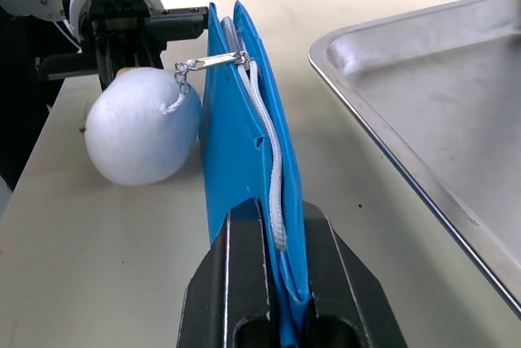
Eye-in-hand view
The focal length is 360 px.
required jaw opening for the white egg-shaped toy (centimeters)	4.9
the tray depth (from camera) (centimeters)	24.4
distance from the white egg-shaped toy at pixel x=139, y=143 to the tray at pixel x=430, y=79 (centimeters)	20.4
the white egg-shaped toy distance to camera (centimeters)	16.3
